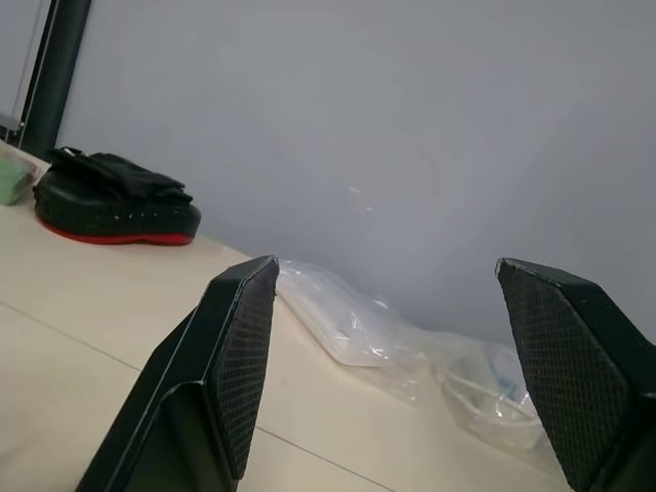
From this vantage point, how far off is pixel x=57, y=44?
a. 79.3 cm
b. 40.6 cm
a
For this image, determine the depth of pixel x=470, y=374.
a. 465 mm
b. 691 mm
a
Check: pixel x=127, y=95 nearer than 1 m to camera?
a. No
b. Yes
b
